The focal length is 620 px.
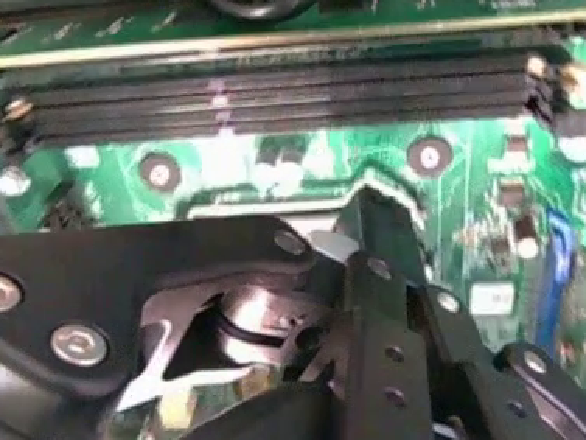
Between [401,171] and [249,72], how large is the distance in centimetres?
5.0

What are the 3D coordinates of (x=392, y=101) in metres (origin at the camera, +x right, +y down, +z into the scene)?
(0.025, -0.029, 0.154)

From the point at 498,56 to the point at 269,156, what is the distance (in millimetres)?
64

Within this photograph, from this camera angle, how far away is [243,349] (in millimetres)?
111

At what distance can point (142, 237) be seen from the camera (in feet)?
0.322

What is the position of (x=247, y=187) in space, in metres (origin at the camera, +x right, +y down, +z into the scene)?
(-0.013, -0.009, 0.179)

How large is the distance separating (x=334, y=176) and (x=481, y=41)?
5.2cm

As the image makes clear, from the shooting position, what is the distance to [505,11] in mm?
114

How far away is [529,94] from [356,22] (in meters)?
0.055

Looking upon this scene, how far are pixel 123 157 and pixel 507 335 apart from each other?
0.133 metres

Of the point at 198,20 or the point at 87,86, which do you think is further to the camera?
the point at 87,86

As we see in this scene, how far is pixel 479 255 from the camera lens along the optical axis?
18.4cm

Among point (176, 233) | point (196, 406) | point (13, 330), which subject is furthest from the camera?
point (196, 406)

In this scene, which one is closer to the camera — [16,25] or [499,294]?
[16,25]

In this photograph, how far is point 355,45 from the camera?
150 millimetres

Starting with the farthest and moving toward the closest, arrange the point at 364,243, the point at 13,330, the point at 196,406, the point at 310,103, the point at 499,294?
the point at 196,406
the point at 499,294
the point at 310,103
the point at 364,243
the point at 13,330

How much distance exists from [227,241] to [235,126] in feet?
0.200

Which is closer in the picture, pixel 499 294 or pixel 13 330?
pixel 13 330

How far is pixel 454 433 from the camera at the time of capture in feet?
0.299

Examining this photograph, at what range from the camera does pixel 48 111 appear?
165 mm

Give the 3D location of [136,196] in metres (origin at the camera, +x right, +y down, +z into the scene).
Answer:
(-0.046, -0.007, 0.185)

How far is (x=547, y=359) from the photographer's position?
118 mm

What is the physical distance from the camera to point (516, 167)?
167 millimetres
